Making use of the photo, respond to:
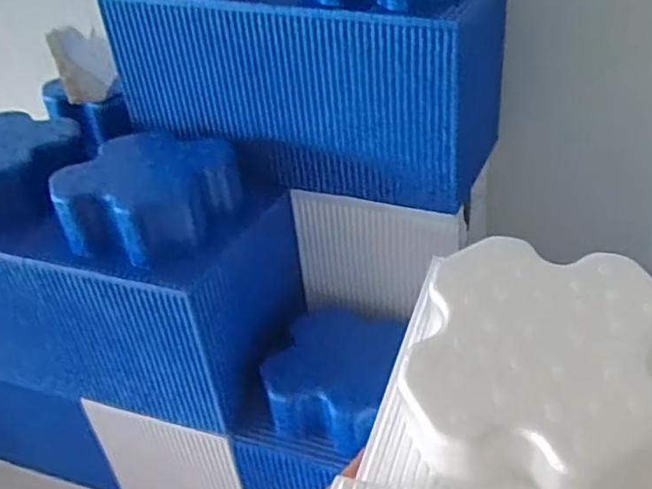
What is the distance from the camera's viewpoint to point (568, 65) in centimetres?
56.9

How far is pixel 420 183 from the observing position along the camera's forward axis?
516 mm

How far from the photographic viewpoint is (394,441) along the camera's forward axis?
319 mm

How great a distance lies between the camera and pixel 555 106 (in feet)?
1.943

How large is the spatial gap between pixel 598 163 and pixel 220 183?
353 mm

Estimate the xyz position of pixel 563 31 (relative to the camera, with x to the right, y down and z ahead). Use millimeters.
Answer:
(209, -187, 557)

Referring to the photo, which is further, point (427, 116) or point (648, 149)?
point (648, 149)

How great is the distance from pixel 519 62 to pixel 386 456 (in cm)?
40.9

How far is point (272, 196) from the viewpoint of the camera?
0.564 m

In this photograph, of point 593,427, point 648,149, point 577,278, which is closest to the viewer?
point 593,427

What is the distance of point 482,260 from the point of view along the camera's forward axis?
0.318 metres

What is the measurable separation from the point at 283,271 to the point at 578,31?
1.097ft

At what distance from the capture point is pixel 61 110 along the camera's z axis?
68.0 centimetres

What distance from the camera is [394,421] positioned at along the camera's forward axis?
325mm

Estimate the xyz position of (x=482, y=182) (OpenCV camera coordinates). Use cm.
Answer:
(16.0, -6.3, 64.9)

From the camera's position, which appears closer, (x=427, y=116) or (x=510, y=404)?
(x=510, y=404)

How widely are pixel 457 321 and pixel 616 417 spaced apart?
8.3 centimetres

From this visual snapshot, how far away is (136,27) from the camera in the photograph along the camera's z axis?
1.827 feet

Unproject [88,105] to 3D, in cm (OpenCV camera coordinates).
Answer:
(-21.5, -12.7, 64.7)

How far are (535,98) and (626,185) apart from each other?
0.122m

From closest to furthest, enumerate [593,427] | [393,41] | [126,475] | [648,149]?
[593,427], [393,41], [648,149], [126,475]

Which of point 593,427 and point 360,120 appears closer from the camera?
point 593,427

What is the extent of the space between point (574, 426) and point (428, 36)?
301mm
